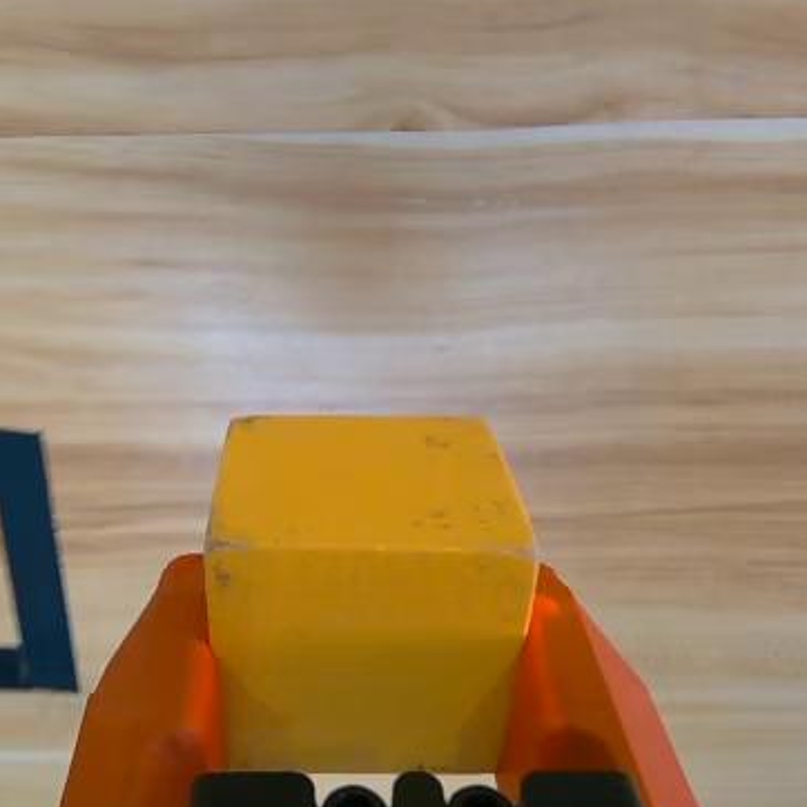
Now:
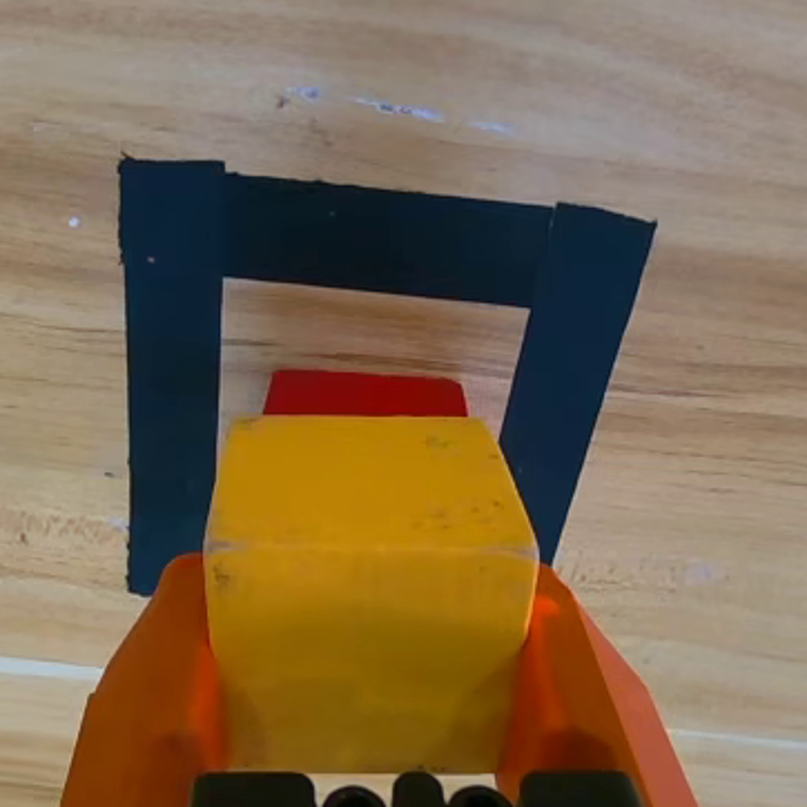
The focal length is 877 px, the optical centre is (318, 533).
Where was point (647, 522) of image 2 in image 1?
[120, 610]
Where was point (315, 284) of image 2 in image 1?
out of view
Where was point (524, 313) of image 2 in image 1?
out of view
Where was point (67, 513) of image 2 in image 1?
out of view
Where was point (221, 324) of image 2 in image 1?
out of view
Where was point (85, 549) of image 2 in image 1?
out of view
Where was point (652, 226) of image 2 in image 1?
[39, 434]
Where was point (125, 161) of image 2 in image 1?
out of view
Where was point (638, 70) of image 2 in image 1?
out of view
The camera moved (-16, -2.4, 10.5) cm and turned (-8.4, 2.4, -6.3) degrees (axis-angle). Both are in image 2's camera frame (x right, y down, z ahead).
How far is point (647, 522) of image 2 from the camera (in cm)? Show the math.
Same point in image 1: (120, 610)
Lens distortion: small
Corrected for the turn = (120, 610) rotated by (8.4, -2.4, 6.3) degrees = (81, 457)
Parallax in x = 81 - 647 = -566 px
Pixels from centre = 81 - 318 = -237 px
Depth = (focal length × move right - pixels from centre × move ahead) / parallax = (877 × (-16) - (-237) × 10.5) / (-566) = (-14032 - (-2488.5)) / (-566) = -11543.5 / (-566) = 20.4 cm
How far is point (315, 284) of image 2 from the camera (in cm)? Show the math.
Same point in image 1: out of view, so can't triangulate
Depth ≈ 17.6 cm
